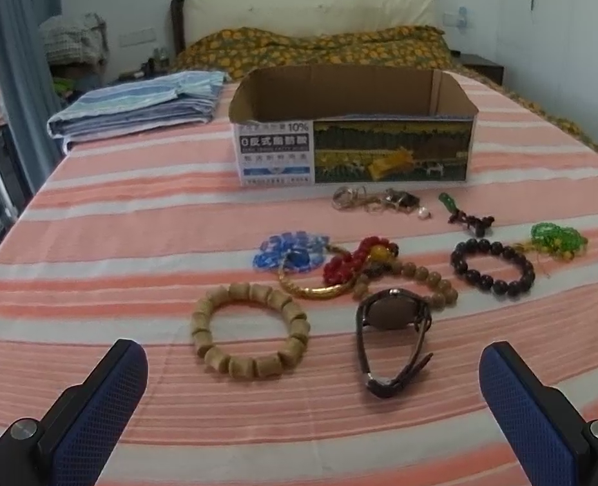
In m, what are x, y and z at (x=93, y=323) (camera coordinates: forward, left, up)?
(0.290, 0.168, -0.067)

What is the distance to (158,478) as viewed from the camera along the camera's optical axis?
190 mm

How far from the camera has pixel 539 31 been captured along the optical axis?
2002 millimetres

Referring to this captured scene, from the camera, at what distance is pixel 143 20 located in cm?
213.5

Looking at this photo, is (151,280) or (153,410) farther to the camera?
(151,280)

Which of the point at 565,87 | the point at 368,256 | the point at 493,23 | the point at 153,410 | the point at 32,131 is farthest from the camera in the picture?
the point at 493,23

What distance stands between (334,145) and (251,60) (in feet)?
6.011

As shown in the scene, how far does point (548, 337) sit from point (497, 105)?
0.590 meters

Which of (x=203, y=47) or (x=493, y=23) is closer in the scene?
(x=203, y=47)

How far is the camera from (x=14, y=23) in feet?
4.041

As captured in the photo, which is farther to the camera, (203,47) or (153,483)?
(203,47)

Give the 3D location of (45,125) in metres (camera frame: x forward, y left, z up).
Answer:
(1.581, 1.229, 0.554)

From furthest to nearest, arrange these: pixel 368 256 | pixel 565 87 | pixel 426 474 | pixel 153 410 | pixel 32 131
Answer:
1. pixel 565 87
2. pixel 32 131
3. pixel 368 256
4. pixel 153 410
5. pixel 426 474

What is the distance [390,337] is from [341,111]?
1.262 feet

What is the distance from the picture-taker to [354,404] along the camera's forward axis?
0.230m

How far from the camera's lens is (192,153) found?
0.536m

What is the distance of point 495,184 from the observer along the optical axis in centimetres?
43.6

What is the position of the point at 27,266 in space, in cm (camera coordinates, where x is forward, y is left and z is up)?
(34.9, 28.7, -2.7)

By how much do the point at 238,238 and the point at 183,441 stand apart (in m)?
0.205

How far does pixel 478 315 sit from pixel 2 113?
193.5 cm

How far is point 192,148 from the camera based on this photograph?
550 millimetres

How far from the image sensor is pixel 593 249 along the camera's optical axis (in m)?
0.329

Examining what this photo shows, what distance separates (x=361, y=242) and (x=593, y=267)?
0.233 meters
